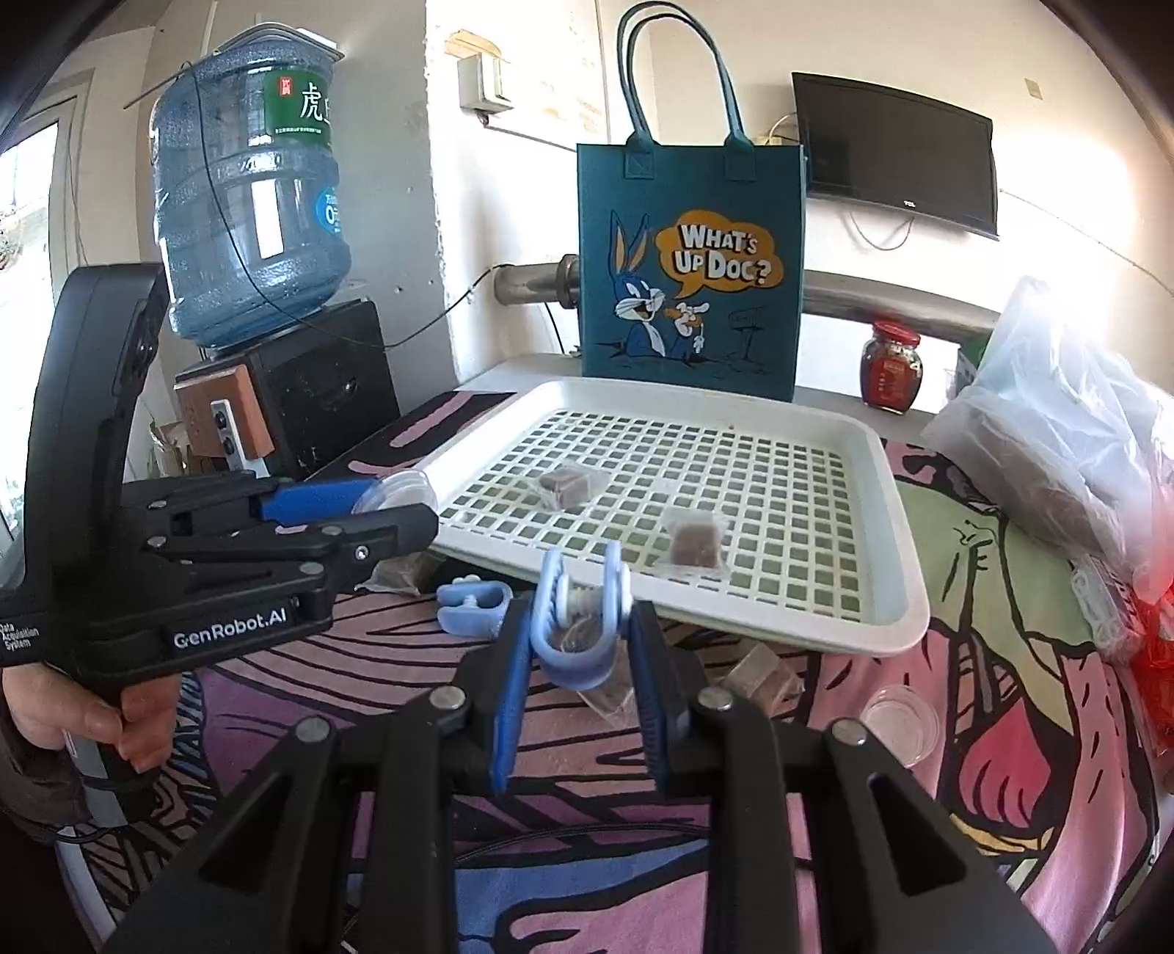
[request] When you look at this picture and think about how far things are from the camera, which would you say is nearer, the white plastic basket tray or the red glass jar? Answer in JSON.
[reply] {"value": "white plastic basket tray"}
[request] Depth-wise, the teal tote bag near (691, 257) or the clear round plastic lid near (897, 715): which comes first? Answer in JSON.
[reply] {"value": "clear round plastic lid"}
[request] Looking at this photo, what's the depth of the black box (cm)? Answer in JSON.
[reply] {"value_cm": 45.7}
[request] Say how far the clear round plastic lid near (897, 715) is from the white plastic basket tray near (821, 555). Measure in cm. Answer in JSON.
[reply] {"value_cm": 10.7}
